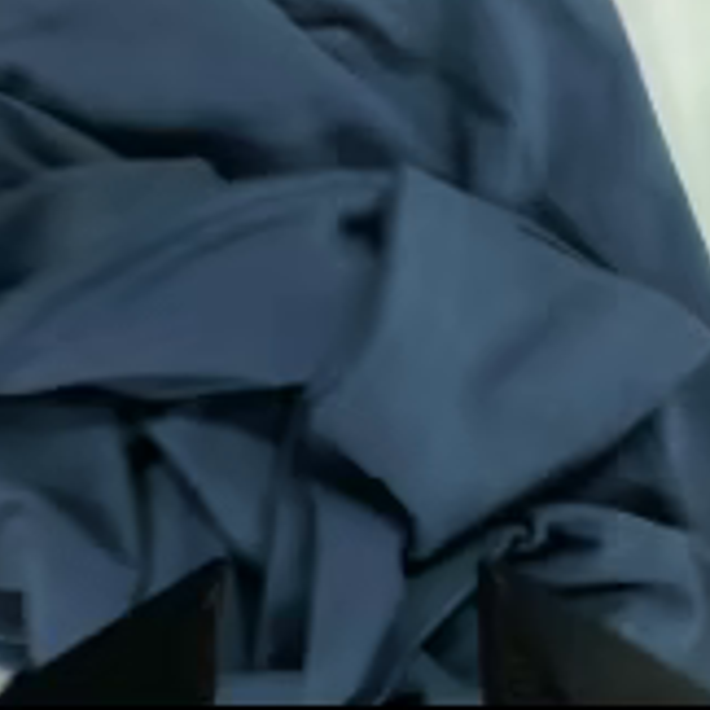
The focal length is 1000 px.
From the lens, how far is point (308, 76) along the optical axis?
27.4 cm

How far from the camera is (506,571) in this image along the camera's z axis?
18.4cm

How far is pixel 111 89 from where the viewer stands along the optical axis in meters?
0.270

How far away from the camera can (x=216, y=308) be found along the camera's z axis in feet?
0.853

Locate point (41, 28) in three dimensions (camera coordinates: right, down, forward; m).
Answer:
(-0.084, -0.087, 0.272)

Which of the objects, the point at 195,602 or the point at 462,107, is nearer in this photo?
the point at 195,602

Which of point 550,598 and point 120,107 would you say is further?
point 120,107

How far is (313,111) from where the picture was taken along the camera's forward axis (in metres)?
0.275

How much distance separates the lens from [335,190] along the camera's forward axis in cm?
26.5

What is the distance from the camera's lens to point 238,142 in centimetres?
27.4

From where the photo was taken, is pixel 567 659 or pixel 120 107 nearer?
pixel 567 659

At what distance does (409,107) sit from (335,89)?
0.078ft

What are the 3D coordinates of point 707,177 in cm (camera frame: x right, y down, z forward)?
(10.9, -5.5, 31.3)

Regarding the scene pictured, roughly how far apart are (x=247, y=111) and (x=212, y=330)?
6.1 cm

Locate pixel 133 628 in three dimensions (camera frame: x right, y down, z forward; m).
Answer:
(-0.034, 0.042, 0.154)

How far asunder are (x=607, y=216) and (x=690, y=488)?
0.084m

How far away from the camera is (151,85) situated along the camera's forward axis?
0.271m

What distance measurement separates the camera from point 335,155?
0.917 ft

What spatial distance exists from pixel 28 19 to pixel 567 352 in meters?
0.170

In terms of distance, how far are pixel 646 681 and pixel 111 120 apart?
0.657 feet

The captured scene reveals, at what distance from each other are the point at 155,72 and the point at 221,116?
2.1 centimetres
